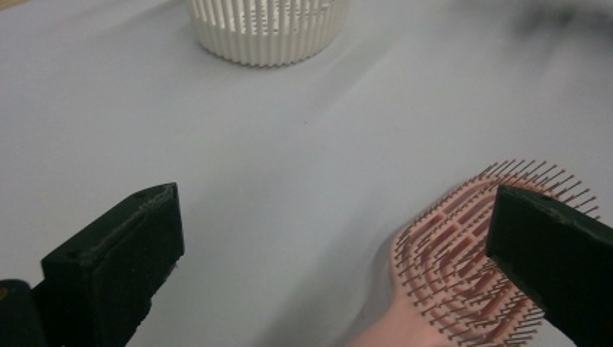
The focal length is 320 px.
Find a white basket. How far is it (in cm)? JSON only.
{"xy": [262, 32], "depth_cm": 22.9}
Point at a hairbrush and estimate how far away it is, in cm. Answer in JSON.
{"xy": [460, 307], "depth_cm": 15.4}
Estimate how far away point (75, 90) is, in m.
0.229
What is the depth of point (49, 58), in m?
0.245
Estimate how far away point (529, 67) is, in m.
0.293
